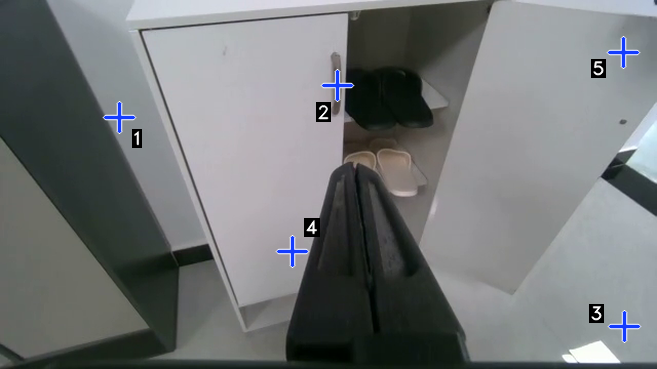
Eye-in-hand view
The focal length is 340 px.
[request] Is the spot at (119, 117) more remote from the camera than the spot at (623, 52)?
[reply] Yep
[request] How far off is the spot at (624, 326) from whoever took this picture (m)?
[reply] ~0.940m
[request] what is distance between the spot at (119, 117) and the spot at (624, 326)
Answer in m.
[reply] ~1.421m
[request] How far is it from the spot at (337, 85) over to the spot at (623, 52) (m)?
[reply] ~0.461m
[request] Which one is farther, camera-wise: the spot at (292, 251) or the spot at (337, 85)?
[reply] The spot at (292, 251)
